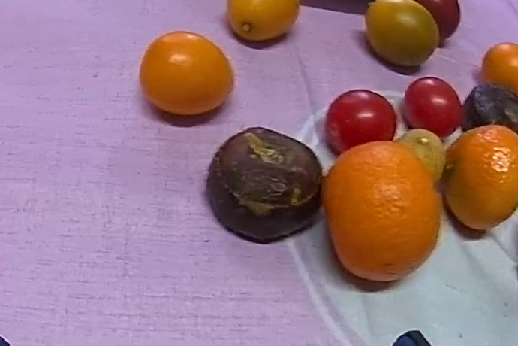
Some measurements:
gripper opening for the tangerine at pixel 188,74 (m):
0.037
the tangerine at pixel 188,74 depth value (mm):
171
